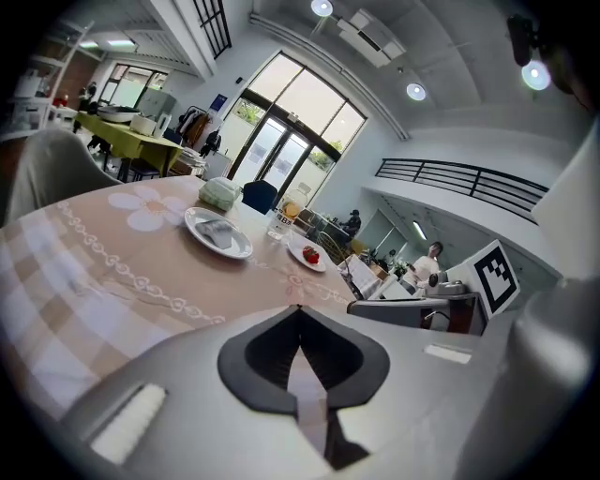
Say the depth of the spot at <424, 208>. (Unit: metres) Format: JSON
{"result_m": 3.06}
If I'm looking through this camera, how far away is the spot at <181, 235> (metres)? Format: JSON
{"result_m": 0.20}
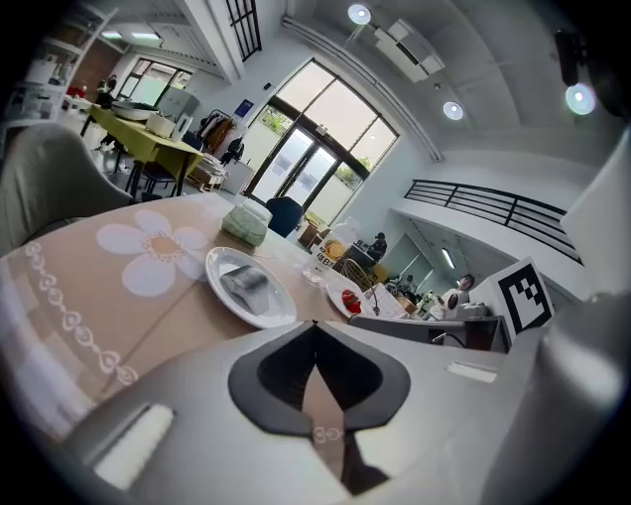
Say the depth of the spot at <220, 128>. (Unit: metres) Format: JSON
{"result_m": 2.29}
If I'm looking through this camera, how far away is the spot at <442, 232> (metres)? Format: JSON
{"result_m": 3.32}
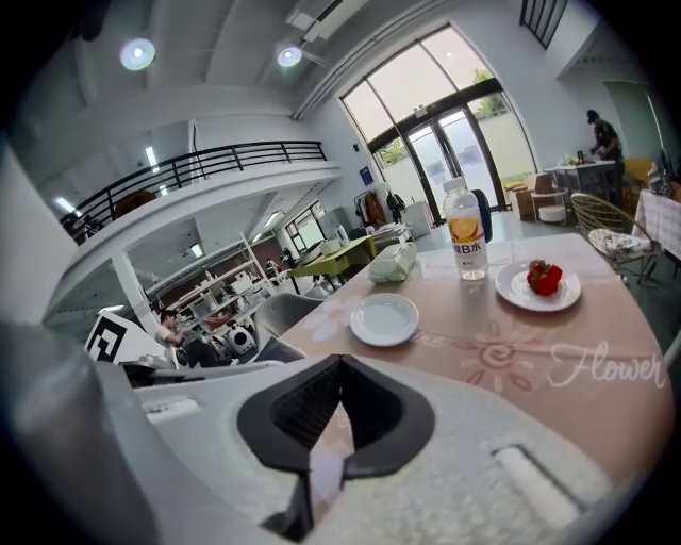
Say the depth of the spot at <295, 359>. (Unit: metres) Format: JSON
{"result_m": 0.12}
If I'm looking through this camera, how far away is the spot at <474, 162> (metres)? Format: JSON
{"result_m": 2.41}
